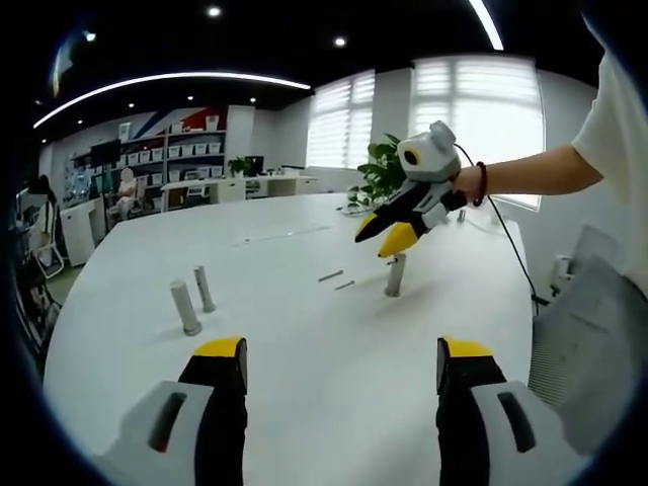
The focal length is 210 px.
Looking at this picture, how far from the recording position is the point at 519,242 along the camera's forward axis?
0.731 meters

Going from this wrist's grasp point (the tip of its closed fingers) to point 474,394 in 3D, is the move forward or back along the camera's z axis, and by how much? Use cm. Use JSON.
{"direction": "back", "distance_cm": 6.7}

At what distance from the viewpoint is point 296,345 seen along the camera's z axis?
209 mm

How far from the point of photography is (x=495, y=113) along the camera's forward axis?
158.1 cm

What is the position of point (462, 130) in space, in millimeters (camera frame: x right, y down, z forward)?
(1461, -1386, 1949)

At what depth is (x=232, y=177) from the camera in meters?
3.009

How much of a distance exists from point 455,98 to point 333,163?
2353 millimetres

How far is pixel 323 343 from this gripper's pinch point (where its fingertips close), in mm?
112

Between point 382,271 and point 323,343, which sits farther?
point 382,271

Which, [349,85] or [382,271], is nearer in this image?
[382,271]

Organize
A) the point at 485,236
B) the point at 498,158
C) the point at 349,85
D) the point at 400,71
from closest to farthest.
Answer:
the point at 485,236, the point at 498,158, the point at 400,71, the point at 349,85

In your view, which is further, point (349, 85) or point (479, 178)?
point (349, 85)

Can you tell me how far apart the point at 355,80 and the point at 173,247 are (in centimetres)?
387.9

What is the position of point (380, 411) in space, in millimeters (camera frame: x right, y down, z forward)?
(35, 139, 139)

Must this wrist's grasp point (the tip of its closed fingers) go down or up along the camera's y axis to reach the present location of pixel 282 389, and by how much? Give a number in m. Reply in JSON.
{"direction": "down", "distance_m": 0.068}

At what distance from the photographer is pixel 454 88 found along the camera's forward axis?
1.840 metres

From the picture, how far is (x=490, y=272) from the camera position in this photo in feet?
1.361

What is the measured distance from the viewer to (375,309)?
281mm

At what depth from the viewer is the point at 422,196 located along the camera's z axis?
0.278m

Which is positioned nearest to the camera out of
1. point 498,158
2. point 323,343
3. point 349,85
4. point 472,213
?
point 323,343

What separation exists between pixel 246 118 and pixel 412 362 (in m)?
5.801

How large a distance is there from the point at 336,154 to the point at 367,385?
380.7 centimetres

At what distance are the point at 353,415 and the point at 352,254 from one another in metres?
0.344

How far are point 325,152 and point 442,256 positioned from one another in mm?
3742

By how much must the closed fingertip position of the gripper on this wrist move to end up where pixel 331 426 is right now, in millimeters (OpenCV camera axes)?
(-9, 83, 9)

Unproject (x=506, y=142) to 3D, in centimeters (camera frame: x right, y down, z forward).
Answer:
(184.6, -115.3, 159.5)

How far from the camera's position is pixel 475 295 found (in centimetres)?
32.1
